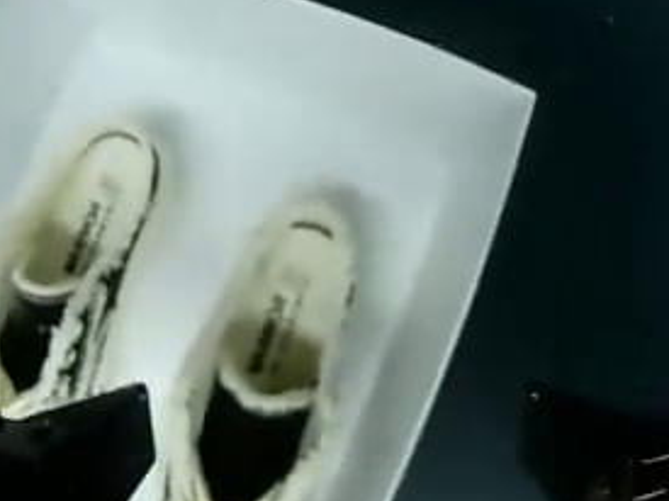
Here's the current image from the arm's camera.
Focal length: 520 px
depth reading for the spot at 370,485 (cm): 23.6
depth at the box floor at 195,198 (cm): 33.1
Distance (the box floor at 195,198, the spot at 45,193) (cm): 10.2
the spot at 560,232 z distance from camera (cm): 34.1
